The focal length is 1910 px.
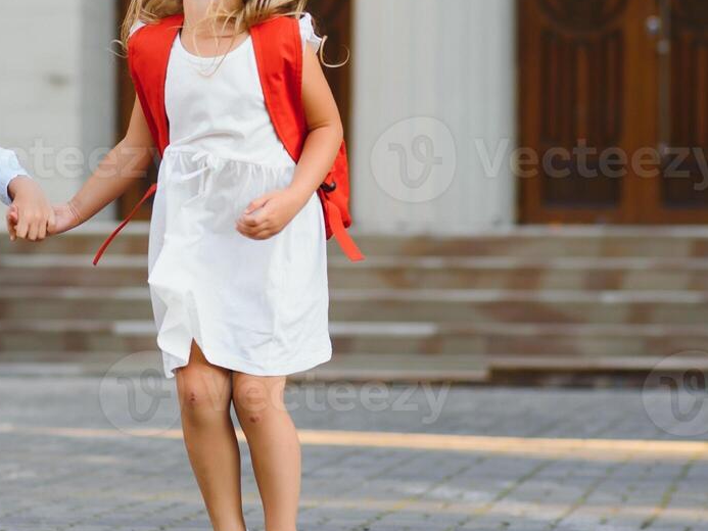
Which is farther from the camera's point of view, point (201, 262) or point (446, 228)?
point (446, 228)

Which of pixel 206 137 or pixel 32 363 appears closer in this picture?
pixel 206 137

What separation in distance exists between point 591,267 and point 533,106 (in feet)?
9.07

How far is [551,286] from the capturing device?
43.6 feet

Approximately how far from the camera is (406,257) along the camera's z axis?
45.0ft

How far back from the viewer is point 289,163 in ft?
14.9

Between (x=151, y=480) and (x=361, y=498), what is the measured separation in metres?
0.97

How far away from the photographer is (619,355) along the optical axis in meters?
12.6

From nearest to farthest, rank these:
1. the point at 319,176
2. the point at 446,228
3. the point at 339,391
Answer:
the point at 319,176 → the point at 339,391 → the point at 446,228

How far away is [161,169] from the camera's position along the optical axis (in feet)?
15.1

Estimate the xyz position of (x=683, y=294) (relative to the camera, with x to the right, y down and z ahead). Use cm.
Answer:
(220, 19, 1304)

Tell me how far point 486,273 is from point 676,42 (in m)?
3.40

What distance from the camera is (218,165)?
449 cm

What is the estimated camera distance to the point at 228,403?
14.8 feet

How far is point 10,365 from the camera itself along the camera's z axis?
12.7 m

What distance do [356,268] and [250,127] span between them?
8.90m

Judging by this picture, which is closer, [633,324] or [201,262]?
[201,262]

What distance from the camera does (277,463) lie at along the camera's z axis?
14.7 feet

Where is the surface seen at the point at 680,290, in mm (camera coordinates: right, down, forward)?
(2212, 166, 13201)

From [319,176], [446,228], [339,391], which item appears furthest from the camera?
[446,228]

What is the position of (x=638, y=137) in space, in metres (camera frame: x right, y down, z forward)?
(2.30, -1.05, 15.74)

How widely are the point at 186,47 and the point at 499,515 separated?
8.53ft

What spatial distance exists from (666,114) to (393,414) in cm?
610
